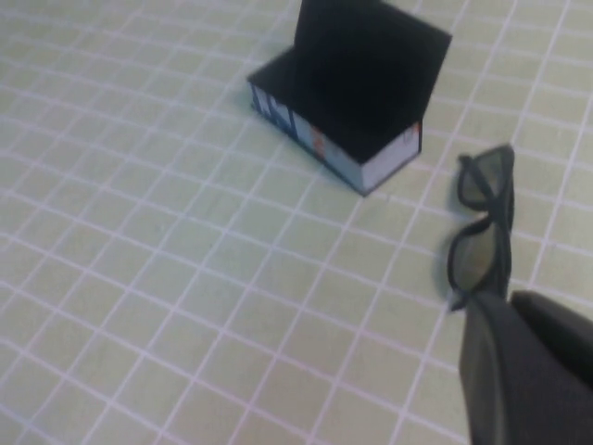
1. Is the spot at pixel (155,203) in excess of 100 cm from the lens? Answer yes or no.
no
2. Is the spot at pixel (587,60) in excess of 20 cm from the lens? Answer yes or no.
yes
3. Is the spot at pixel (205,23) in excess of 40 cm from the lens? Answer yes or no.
yes
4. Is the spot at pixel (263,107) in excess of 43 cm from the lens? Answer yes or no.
yes
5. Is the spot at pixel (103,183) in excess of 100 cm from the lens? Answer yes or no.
no
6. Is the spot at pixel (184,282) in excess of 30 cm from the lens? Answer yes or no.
yes
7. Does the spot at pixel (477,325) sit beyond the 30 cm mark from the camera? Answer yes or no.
no
